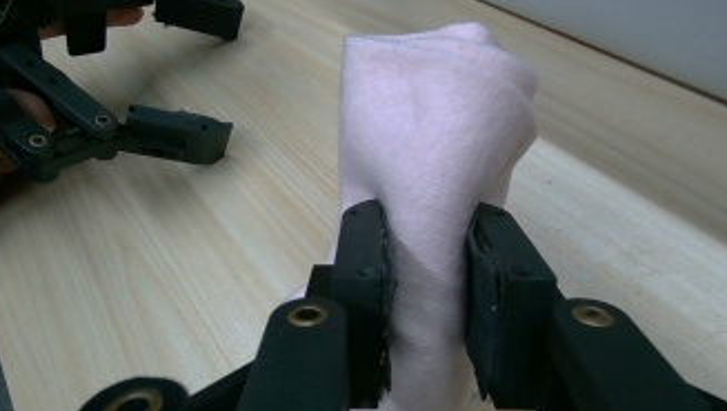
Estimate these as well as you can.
**Question:** Let me know the depth of the soft pale-pink folded cloth at 434,134. No need to be exact.
**Answer:** 4 inches

**Question:** depth from camera for the point at 365,278
No need to be exact.
**Answer:** 3 inches

**Question:** How long would a straight line from the soft pale-pink folded cloth at 434,134 to the point at 16,409 be? No need to be exact.
**Answer:** 8 inches

**Question:** the depth at the point at 54,276? No need to be exact.
**Answer:** 9 inches

**Question:** How far into the scene is the point at 163,223, counting from the camera? No need to be exact.
**Answer:** 8 inches

**Question:** Need depth of the point at 16,409 from the camera. No need to be exact.
**Answer:** 8 inches

